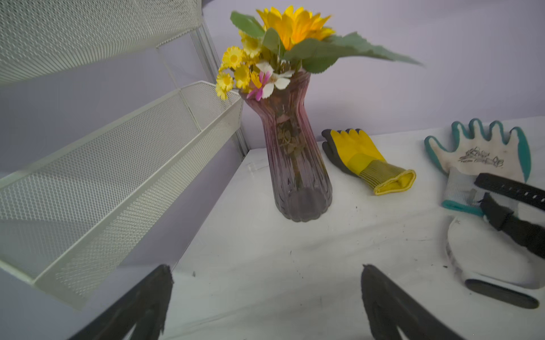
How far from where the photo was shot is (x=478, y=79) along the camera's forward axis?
368mm

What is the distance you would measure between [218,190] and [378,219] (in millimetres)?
381

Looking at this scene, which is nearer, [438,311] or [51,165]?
[438,311]

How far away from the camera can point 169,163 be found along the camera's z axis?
0.213 meters

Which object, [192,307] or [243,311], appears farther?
[192,307]

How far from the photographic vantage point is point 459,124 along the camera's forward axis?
14.03 inches

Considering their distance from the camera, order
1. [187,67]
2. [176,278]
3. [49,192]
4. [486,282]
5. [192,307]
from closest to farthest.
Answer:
[486,282]
[49,192]
[192,307]
[176,278]
[187,67]

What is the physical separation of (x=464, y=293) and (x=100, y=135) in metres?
0.476

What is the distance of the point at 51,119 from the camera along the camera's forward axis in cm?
23.6

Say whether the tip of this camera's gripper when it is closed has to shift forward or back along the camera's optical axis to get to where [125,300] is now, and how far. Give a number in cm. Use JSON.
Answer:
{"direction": "back", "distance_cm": 2.5}

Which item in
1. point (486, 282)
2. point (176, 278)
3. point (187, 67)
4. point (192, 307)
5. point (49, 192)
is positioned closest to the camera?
point (486, 282)

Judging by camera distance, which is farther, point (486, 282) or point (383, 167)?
point (383, 167)

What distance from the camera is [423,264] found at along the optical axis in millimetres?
228

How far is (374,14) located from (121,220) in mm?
503

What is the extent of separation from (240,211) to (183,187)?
16.1 cm

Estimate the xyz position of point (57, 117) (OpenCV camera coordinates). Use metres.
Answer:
(-0.266, -0.059, 0.240)

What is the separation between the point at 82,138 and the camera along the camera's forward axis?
253 mm

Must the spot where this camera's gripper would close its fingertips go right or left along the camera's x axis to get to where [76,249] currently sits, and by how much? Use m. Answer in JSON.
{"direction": "left", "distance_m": 0.141}

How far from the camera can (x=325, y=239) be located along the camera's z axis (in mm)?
293

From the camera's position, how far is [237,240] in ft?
1.136

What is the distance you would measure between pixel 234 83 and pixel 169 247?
0.334 meters

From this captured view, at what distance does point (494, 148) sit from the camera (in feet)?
0.984

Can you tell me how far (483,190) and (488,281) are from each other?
0.130 meters

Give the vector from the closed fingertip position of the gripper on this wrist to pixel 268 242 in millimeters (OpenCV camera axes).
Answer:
(0, 68, 225)

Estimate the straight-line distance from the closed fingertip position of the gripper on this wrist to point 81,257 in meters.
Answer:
0.155

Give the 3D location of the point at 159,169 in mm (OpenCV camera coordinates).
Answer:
(-114, 2, 201)

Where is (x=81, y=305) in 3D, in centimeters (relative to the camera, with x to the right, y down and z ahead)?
(-16.1, 11.2, 16.4)
